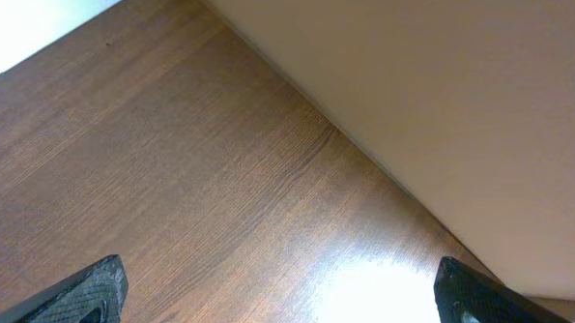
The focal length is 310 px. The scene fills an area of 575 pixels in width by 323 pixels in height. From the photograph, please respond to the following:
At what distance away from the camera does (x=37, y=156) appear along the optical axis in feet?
1.404

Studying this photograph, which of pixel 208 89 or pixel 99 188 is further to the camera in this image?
pixel 208 89

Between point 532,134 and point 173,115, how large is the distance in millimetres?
458

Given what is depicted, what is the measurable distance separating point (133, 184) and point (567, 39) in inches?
19.63

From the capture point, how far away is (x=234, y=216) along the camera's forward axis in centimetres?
46.4

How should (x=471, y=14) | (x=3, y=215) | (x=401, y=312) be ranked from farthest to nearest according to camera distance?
(x=401, y=312), (x=3, y=215), (x=471, y=14)

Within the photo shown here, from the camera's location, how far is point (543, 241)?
407 mm

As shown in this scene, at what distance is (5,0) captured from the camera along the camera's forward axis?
372mm

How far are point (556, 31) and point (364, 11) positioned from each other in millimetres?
173

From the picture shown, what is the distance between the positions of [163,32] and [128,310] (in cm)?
42.7

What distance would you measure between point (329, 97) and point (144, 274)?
1.219ft

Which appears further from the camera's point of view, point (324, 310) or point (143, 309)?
point (324, 310)

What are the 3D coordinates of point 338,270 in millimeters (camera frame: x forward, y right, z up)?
(478, 77, -164)

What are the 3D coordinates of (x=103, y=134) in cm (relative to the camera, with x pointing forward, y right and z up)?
(45.4, -27.1, 3.9)

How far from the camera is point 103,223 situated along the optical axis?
0.424 m

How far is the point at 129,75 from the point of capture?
1.593ft

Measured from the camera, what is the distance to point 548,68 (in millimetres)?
266

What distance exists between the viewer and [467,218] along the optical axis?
0.478 m

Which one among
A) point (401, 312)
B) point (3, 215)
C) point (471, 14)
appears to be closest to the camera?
point (471, 14)

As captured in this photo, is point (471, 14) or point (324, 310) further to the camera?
point (324, 310)

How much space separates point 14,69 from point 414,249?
0.675 meters

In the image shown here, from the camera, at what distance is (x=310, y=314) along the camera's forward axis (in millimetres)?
453

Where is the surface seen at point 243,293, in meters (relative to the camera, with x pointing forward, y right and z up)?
(0.439, -0.062, -0.184)
